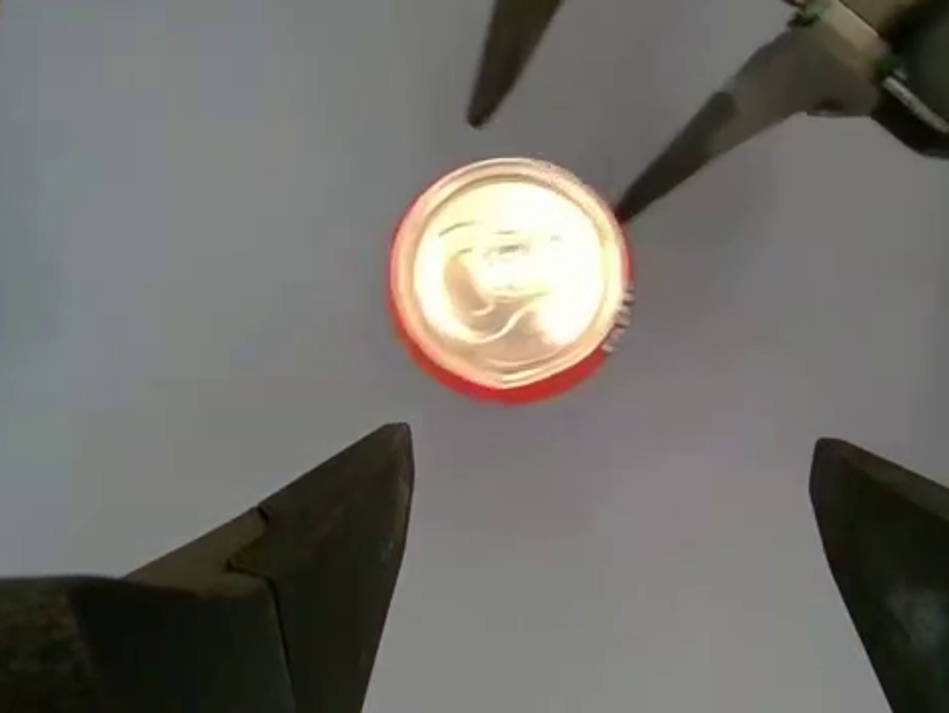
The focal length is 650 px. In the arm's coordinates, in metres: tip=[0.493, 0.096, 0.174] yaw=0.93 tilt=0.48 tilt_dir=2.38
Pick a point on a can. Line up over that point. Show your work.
Can: at (507, 251)
Going straight down, the gripper lands at: (558, 443)
Offset right in the picture ≈ -0.020 m
Offset up in the picture ≈ 0.050 m
Picture right, in the arm's axes = (cos(yaw), sin(yaw)) = (cos(0.93), sin(0.93)) = (0.598, 0.802)
Picture up, in the arm's axes = (-sin(yaw), cos(yaw)) = (-0.802, 0.598)
Move = offset right × picture right + offset up × picture up = -0.020 × (0.598, 0.802) + 0.050 × (-0.802, 0.598) = (-0.052, 0.014) m
Goal = tip + move = (0.493, 0.096) + (-0.052, 0.014) = (0.441, 0.110) m
Length of the move = √((-0.052)² + 0.014²) = 0.054 m
Lined up before the move (within 0.02 m)? 0.054 ≥ 0.02, so no
